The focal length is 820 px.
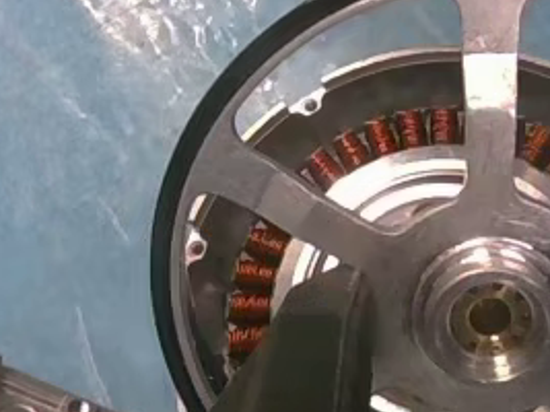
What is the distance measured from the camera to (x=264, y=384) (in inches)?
3.04

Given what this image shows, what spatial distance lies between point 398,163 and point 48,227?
3.72 inches

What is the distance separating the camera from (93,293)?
191 mm

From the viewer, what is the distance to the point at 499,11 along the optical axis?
9.1cm

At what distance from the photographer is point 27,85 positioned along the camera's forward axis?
22.0cm

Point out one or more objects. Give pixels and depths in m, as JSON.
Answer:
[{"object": "spoked rotor", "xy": [495, 262], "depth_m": 0.093}]

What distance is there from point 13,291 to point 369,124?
0.321ft

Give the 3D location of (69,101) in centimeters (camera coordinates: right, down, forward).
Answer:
(-5.1, -2.6, 21.4)

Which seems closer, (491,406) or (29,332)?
(491,406)

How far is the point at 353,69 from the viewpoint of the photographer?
153mm

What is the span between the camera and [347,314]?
0.089 metres

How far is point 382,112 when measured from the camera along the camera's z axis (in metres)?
0.150

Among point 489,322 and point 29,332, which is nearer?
point 489,322

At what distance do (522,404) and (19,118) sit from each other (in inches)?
6.27

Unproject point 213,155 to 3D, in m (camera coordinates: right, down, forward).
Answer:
(-0.007, -0.006, 0.101)

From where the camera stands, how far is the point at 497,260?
9.3 centimetres

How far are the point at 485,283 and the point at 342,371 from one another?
0.026 metres
